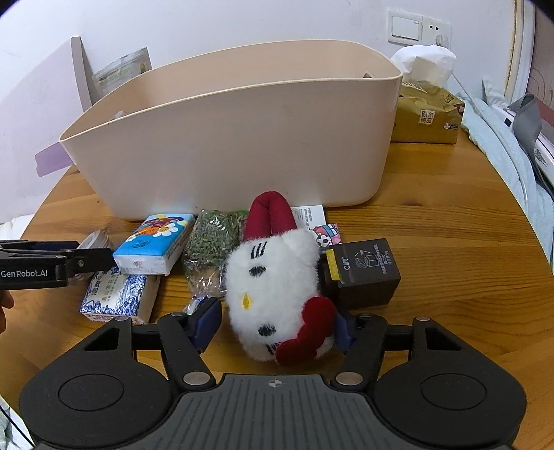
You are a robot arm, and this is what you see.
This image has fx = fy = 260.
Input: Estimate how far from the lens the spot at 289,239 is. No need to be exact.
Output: The depth is 13 centimeters.
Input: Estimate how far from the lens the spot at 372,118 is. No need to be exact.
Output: The depth is 14 centimeters.
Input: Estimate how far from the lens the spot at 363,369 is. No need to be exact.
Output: The depth is 6 centimeters.
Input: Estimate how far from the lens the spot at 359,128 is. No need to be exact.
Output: The depth is 14 centimeters.
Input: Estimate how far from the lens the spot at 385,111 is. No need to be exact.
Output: The depth is 14 centimeters.
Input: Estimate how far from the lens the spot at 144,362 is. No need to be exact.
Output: The depth is 14 centimeters.
